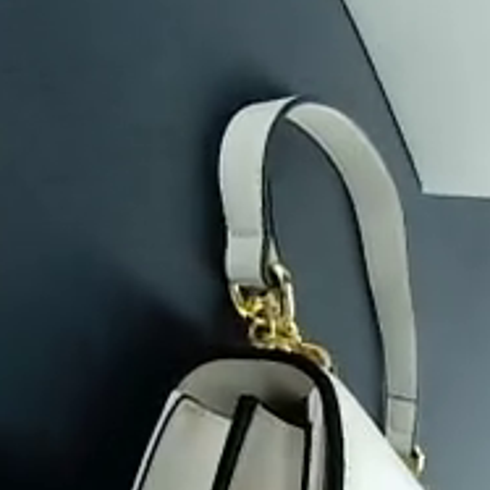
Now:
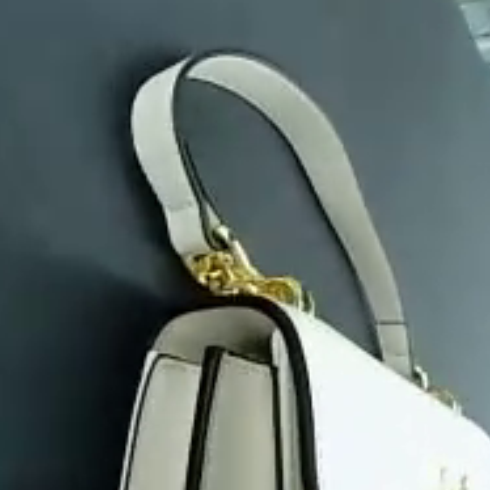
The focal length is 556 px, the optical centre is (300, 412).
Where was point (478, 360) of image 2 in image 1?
[478, 488]
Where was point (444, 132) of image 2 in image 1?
out of view
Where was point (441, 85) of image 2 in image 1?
out of view
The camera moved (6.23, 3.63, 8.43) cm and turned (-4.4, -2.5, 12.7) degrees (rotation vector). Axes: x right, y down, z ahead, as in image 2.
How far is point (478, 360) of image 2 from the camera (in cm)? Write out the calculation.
Same point in image 1: (478, 488)
Lens distortion: too large to triangulate
Depth: about 45.8 cm
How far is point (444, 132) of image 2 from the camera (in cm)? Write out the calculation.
Same point in image 1: out of view, so can't triangulate
Depth: about 39.6 cm
